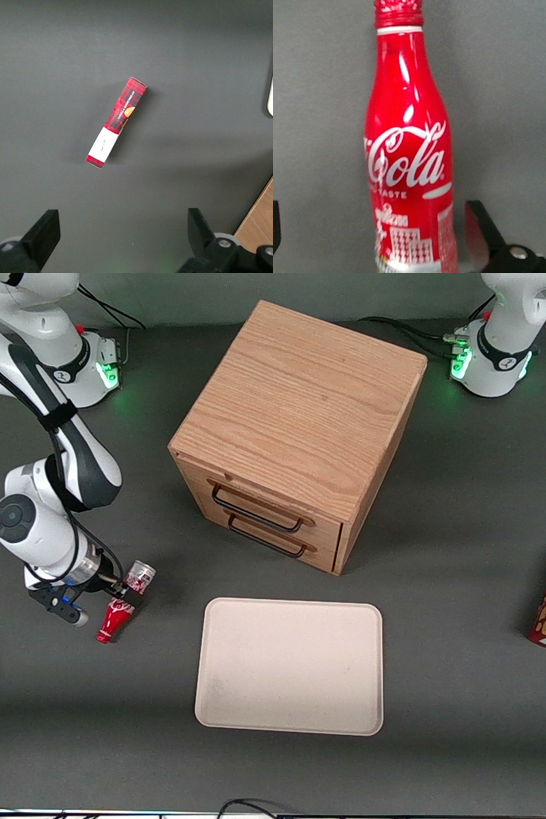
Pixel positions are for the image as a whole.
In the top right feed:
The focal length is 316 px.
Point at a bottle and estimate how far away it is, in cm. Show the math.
Pixel: (406, 155)
Opposite edges: (364, 147), (451, 142)
Size in the image = sqrt((451 - 364)^2 + (147 - 142)^2) = 87 px
Real size ≈ 4.5 cm
Distance from the camera = focal length * real size / size in the image = 316 * 4.5 / 87 = 16.3 cm
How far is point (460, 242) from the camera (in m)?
0.22
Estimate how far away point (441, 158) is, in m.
0.16
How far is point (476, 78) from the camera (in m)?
0.20
